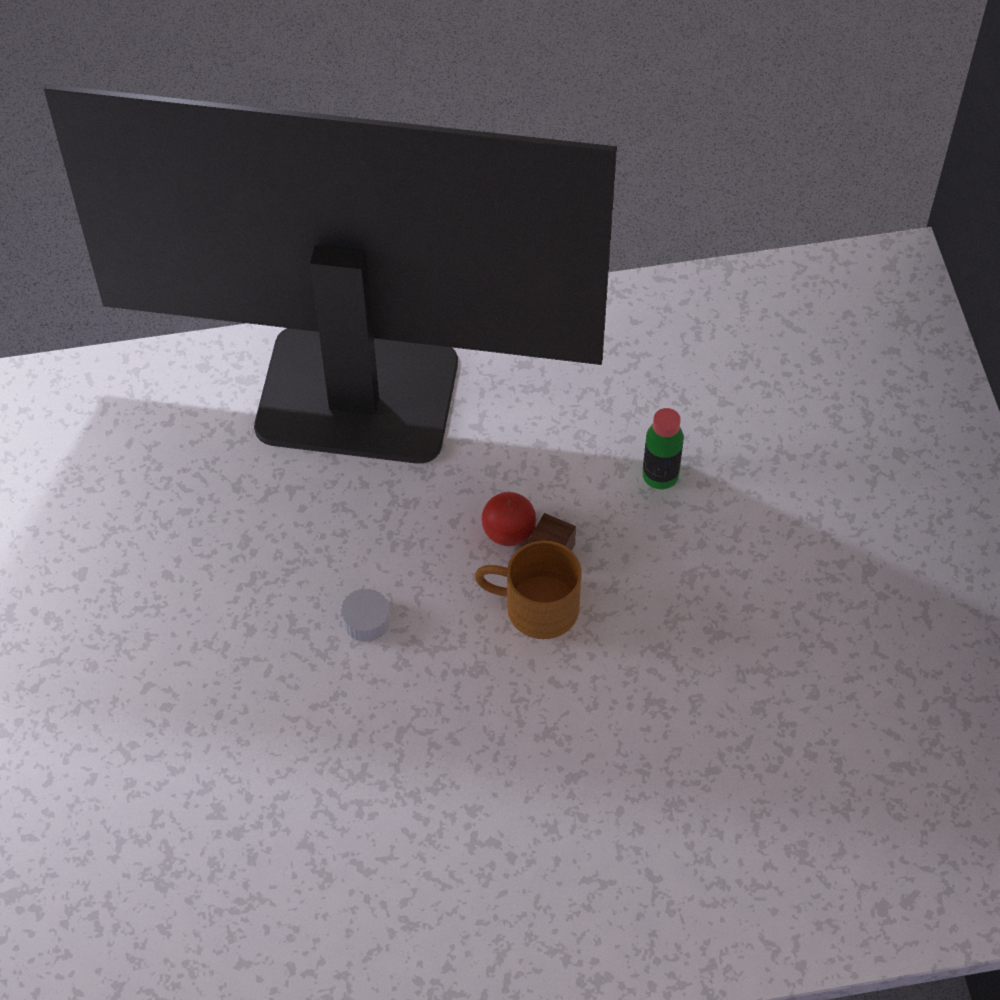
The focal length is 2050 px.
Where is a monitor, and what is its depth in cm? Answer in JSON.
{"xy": [344, 250], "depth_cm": 216.9}
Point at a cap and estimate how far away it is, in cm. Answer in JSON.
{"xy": [365, 615], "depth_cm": 222.7}
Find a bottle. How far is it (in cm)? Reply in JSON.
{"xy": [663, 450], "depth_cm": 227.4}
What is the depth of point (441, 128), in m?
2.000
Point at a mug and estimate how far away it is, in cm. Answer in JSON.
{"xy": [539, 588], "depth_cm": 226.8}
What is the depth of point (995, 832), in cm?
211.8
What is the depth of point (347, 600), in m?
2.237
